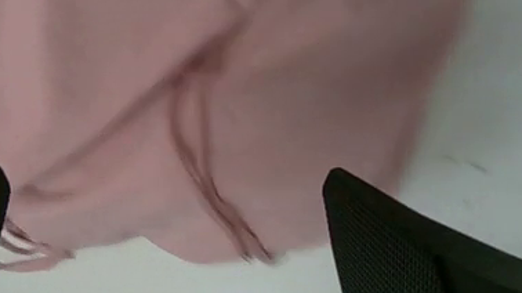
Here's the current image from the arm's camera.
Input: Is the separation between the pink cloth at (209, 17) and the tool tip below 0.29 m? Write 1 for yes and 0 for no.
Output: 1
